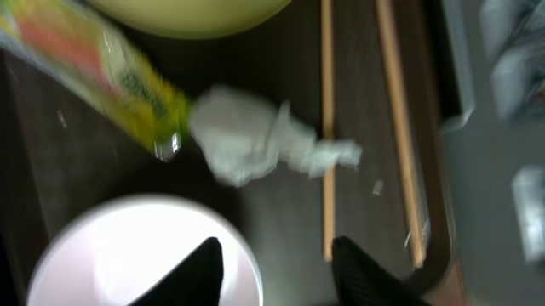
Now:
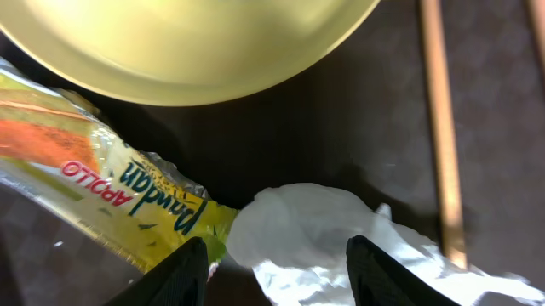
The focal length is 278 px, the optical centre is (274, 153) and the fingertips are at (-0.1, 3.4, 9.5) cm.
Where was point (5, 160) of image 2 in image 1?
[37, 47]
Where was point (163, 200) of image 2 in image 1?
[146, 95]
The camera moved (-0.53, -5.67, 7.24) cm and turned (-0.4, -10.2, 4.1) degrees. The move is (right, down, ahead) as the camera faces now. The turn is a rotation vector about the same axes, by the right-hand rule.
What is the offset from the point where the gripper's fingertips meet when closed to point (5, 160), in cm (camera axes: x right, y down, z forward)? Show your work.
Same point in image 1: (37, 47)
Lens distortion: small
Without the rotation = (37, 47) rotated by (0.4, 10.2, -4.1) degrees = (106, 71)
Parallax in x = 106 - 5 = 101 px
Pixels from centre = 106 - 274 = -168 px
Depth = (focal length · move right - pixels from centre · move ahead) / parallax = (278 · (-0.53) - (-168) · 7.24) / 101 = (-147.34 - (-1216.32)) / 101 = 1068.98 / 101 = 10.6 cm
Right of the camera = (x - centre x) · depth / focal length = (5 - 274) · 10.6 / 278 = -10.3 cm
Down from the camera = (y - centre y) · depth / focal length = (160 - 153) · 10.6 / 278 = 0.3 cm
From the fingertips = (right, down, depth) - fingertips = (-10.3, 0.3, 10.6) - (-0.1, 3.4, 9.5) = (-10.2, -3.1, 1.1) cm
Between the fingers? no
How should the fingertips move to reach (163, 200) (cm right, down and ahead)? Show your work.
Same point in image 1: (146, 95)
Lens distortion: small
Without the rotation = (146, 95) rotated by (0.4, 10.2, -4.1) degrees = (198, 104)
Parallax in y = 104 - 200 = -96 px
Pixels from centre = 104 - 153 = -49 px
Depth = (focal length · move down - pixels from centre · move ahead) / parallax = (278 · (-5.67) - (-49) · 7.24) / (-96) = (-1576.26 - (-354.76)) / (-96) = -1221.5 / (-96) = 12.7 cm
Right of the camera = (x - centre x) · depth / focal length = (163 - 274) · 12.7 / 278 = -5.1 cm
Down from the camera = (y - centre y) · depth / focal length = (200 - 153) · 12.7 / 278 = 2.1 cm
From the fingertips = (right, down, depth) - fingertips = (-5.1, 2.1, 12.7) - (-0.1, 3.4, 9.5) = (-5.0, -1.3, 3.2) cm
Between the fingers? no
